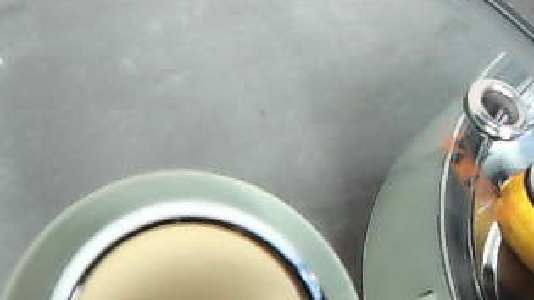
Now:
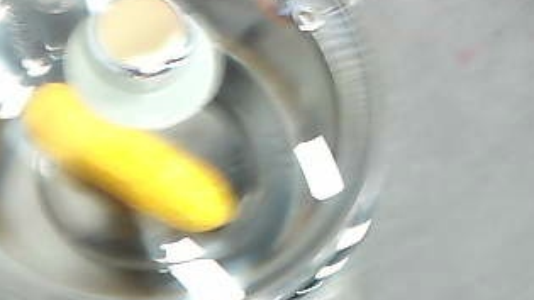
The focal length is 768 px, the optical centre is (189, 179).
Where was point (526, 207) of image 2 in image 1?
out of view
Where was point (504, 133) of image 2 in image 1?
out of view
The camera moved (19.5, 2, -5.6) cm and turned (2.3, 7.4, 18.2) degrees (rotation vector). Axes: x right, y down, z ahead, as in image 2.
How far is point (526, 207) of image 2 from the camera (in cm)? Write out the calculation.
Match in image 1: out of view, so can't triangulate
Estimated depth ≈ 52.3 cm
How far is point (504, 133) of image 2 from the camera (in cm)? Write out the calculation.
Match in image 1: out of view, so can't triangulate
Estimated depth ≈ 54.5 cm
